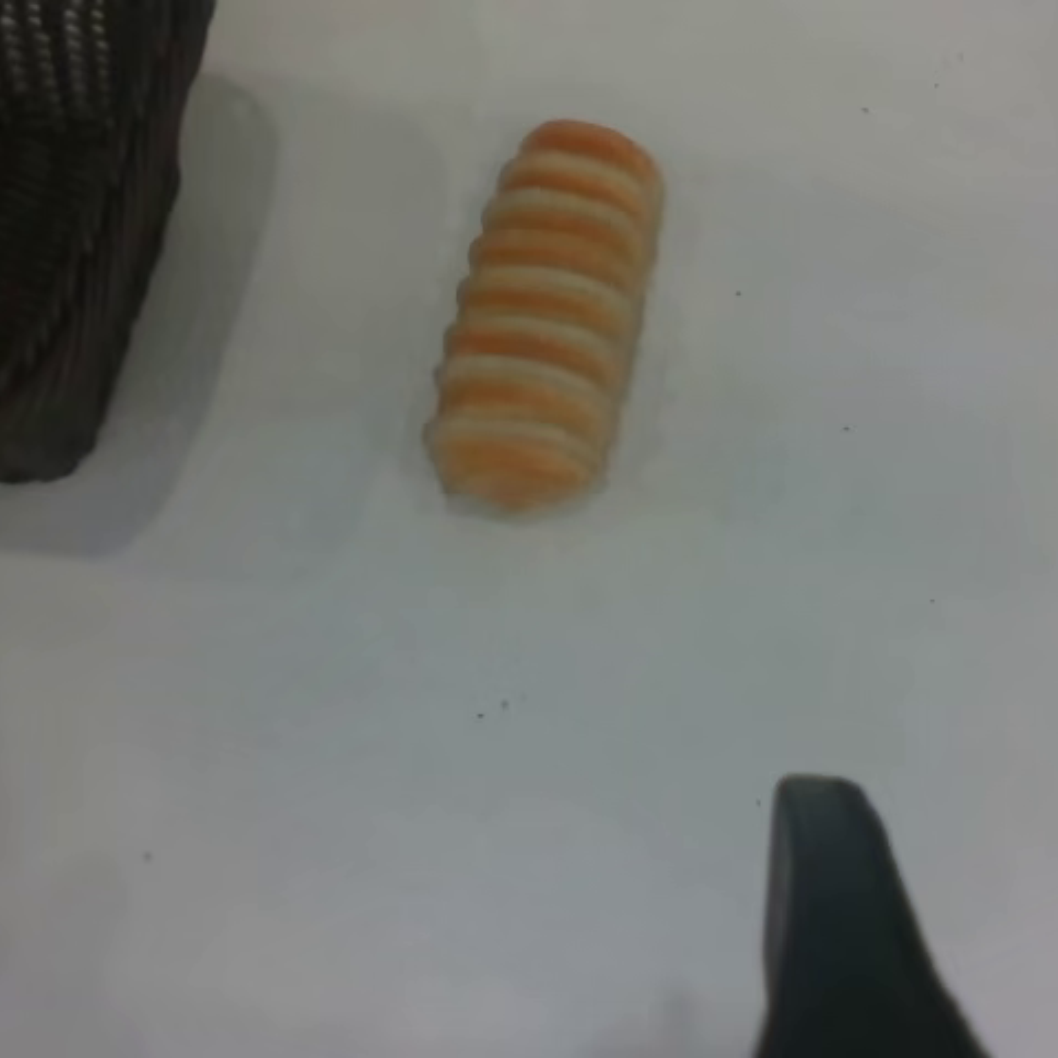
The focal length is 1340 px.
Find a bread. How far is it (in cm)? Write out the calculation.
Position in the image: (532, 375)
Opposite edges: (501, 508), (592, 127)
Size in the image = sqrt((592 - 501)^2 + (508 - 127)^2) = 392 px
True size ≈ 13.8 cm
Distance from the camera = focal length * true size / size in the image = 1340 * 13.8 / 392 = 47.2 cm
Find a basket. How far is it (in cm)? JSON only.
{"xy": [7, 126], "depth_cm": 49.6}
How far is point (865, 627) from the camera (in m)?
0.452
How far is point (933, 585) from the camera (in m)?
0.458
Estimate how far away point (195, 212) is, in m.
0.505
